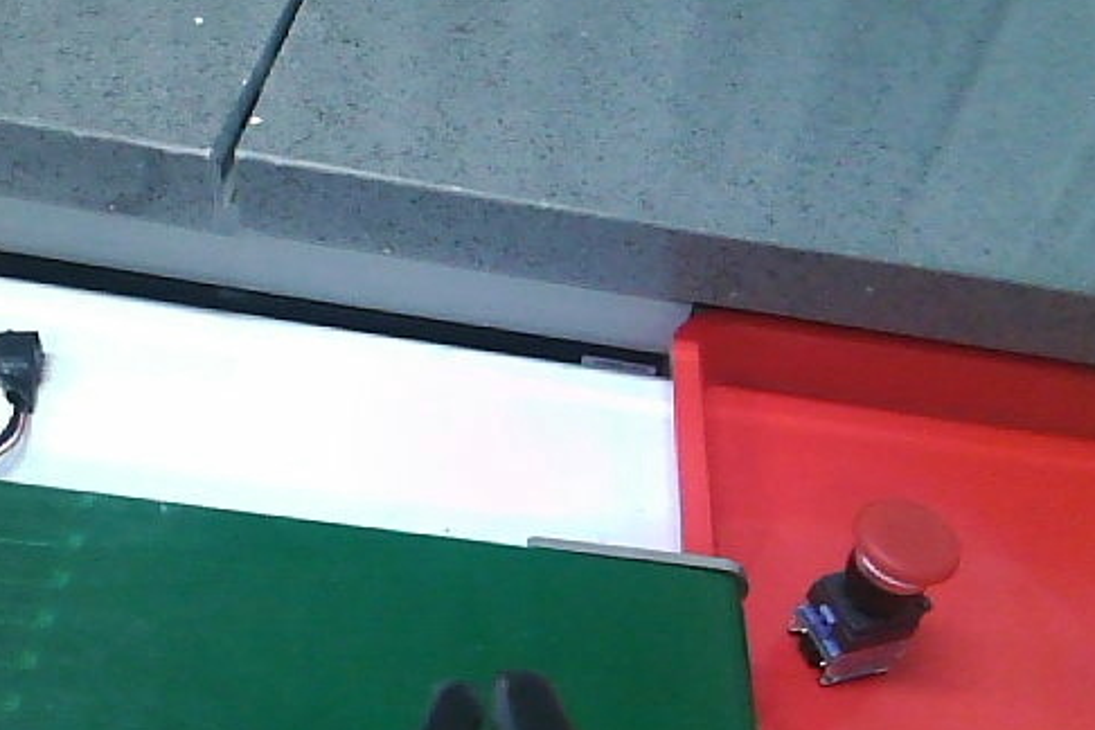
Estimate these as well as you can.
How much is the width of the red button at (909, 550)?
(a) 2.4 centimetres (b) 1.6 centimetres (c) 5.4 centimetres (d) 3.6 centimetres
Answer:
d
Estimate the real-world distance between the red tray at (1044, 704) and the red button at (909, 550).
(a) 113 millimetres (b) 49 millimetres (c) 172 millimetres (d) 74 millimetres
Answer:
a
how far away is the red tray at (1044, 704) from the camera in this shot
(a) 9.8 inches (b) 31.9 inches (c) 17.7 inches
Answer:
c
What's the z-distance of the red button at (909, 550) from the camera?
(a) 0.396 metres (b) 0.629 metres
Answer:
a
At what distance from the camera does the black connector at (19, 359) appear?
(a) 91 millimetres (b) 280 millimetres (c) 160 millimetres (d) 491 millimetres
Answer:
d
